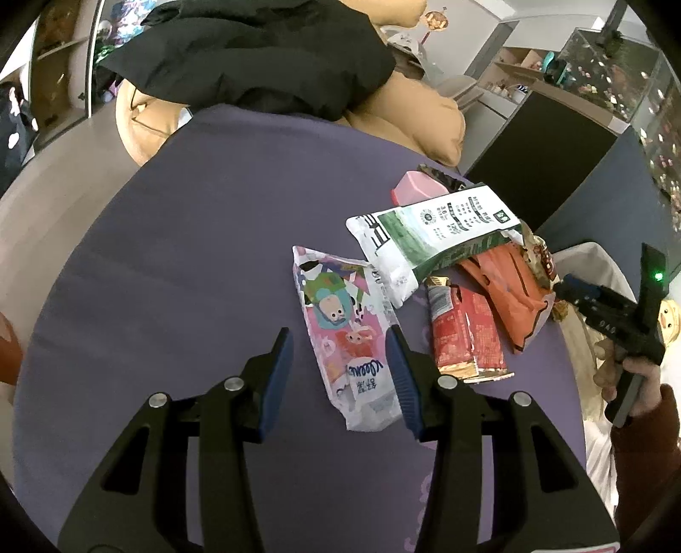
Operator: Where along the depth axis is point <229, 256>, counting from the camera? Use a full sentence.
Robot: Point <229, 256> lies at roughly 16.0 cm from the camera.
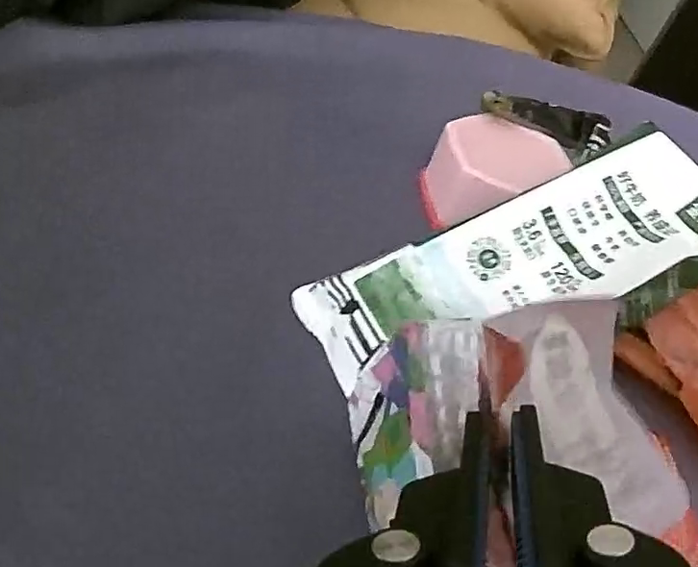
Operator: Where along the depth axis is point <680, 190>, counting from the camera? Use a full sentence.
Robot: Point <680, 190> lies at roughly 18.5 cm from the camera.
